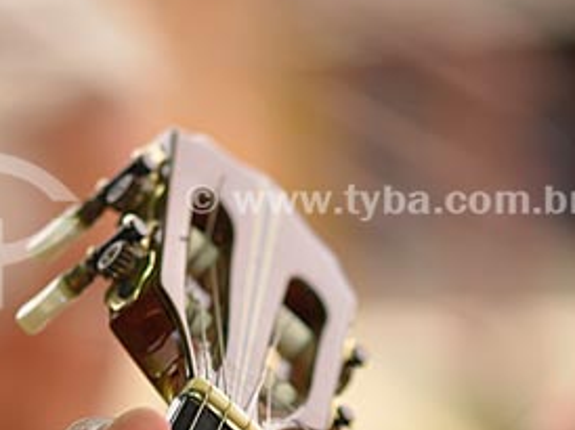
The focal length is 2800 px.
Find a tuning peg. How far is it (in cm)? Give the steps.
Pixel: (99, 202)
Edges: (30, 252), (164, 156)
Span in the image = sqrt((164 - 30)^2 + (252 - 156)^2) = 165 px
Real span: about 4.5 cm
Distance from the camera = focal length * real span / span in the image = 2800 * 4.5 / 165 = 76.4 cm
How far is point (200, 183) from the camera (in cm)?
76.2
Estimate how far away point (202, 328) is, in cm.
74.0
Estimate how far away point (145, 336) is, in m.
0.733
